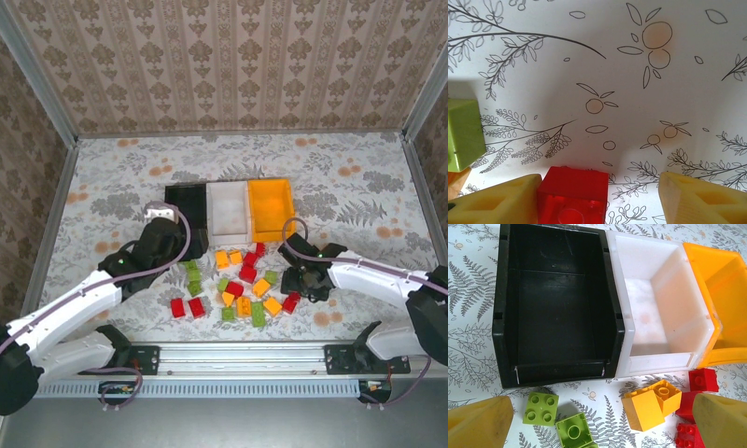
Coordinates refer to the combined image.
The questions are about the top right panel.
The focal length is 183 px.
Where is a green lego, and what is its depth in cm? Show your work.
Pixel: (464, 133)
Endpoints: (466, 99), (466, 167)
Size in pixels = 167 − 99 = 68 px
Physical size ≈ 3.5 cm
Depth = focal length × physical size ÷ size in pixels = 183 × 3.5 ÷ 68 = 9.4 cm
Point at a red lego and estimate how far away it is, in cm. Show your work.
Pixel: (573, 196)
Endpoints: (537, 195), (607, 195)
Size in pixels = 607 − 537 = 70 px
Physical size ≈ 3.3 cm
Depth = focal length × physical size ÷ size in pixels = 183 × 3.3 ÷ 70 = 8.6 cm
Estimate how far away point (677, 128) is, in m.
0.090
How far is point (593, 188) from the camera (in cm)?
8.9
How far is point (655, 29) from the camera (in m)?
0.078
